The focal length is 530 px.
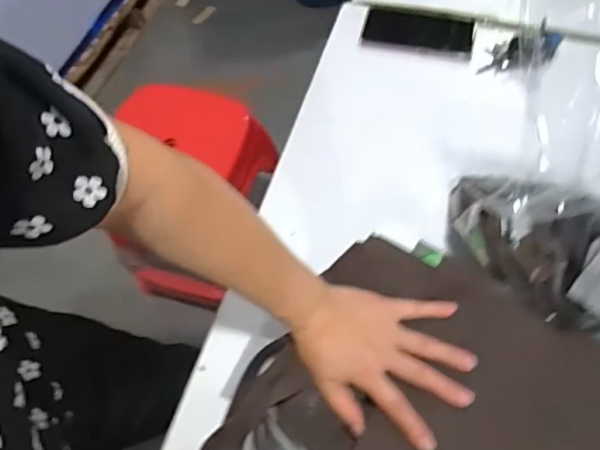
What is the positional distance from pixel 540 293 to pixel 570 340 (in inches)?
2.16

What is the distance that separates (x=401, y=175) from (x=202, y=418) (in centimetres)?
37.6

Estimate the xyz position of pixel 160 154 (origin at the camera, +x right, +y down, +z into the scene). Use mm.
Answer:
(-91, -48, 357)

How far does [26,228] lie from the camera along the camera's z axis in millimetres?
270

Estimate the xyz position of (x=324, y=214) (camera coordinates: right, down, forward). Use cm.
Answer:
(3.4, -1.5, 68.8)

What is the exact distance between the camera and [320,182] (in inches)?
27.42

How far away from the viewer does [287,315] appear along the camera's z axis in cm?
48.0

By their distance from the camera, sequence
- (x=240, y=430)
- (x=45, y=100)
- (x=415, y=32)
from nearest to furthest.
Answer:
(x=45, y=100), (x=240, y=430), (x=415, y=32)

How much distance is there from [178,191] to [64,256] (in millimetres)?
1132

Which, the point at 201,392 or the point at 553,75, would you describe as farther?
the point at 553,75

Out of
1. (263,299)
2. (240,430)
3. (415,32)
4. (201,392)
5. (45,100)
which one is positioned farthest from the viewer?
(415,32)

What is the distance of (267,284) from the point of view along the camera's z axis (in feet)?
1.452

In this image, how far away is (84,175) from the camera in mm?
290

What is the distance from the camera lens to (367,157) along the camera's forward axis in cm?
70.4

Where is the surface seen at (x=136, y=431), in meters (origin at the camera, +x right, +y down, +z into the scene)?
(-0.200, 0.256, 0.701)

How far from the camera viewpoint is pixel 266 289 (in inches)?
17.74

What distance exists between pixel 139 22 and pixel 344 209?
1.616 m

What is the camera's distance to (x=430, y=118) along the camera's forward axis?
0.718 metres

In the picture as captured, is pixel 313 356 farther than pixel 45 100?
Yes

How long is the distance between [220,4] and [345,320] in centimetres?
170.4

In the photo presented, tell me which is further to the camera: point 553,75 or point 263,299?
point 553,75

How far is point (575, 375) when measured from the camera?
503 millimetres

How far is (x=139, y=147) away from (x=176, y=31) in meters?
1.747
